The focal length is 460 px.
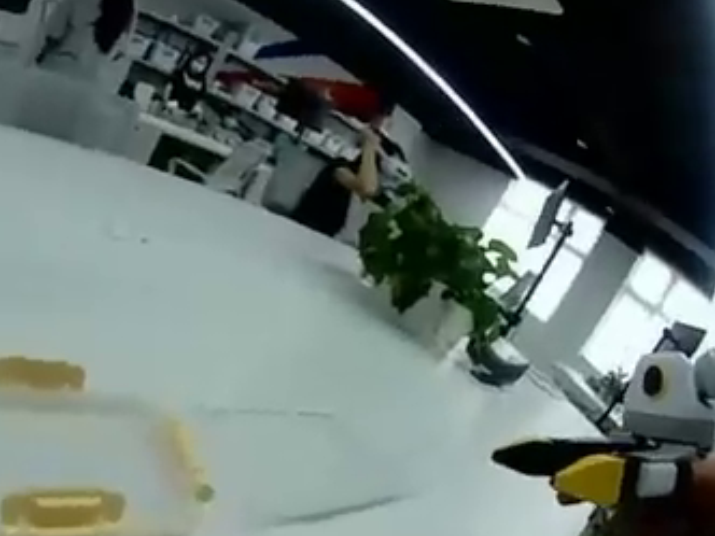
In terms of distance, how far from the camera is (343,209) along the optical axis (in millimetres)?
1945

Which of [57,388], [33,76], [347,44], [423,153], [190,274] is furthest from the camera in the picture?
[423,153]

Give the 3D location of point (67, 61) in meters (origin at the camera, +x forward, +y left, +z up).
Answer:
(1.959, 1.464, 1.234)

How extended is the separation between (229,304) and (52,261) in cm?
22.2

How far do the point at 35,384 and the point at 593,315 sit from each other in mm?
6235

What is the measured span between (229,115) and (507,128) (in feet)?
11.581

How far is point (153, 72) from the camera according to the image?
201.88 inches

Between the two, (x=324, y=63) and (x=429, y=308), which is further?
(x=324, y=63)

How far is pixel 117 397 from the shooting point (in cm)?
27.2

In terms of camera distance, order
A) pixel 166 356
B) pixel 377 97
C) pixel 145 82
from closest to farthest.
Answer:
pixel 166 356, pixel 145 82, pixel 377 97

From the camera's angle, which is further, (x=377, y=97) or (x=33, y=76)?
(x=377, y=97)

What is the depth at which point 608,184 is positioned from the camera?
15.922 ft

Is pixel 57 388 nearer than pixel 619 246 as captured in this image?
Yes

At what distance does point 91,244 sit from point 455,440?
1.720ft

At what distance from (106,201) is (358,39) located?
568.0 centimetres

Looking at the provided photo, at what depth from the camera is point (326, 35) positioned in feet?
18.321

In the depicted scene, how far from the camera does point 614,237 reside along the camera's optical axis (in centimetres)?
554.5

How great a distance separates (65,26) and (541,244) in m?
2.842

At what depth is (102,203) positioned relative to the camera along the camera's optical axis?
2.086 ft

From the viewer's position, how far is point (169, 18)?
16.109ft

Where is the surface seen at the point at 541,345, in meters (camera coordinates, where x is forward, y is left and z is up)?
(5.692, -2.491, -0.903)

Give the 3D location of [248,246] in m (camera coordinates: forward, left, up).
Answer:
(0.865, 0.207, 0.044)

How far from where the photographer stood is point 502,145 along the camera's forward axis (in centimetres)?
609.5
